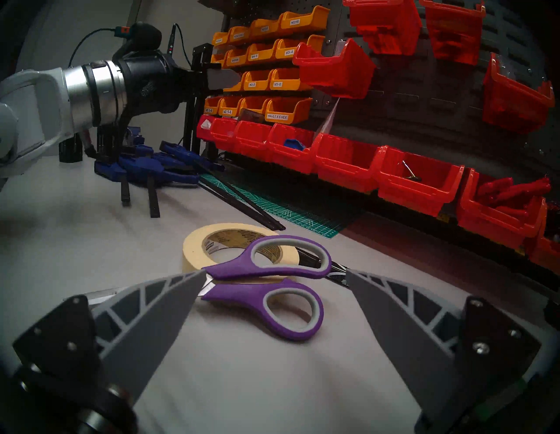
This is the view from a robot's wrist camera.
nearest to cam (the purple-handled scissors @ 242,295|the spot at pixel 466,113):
purple-handled scissors @ 242,295
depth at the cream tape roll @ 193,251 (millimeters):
191
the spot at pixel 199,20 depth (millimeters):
1034
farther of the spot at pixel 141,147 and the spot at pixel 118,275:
spot at pixel 141,147
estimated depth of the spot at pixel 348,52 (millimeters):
310
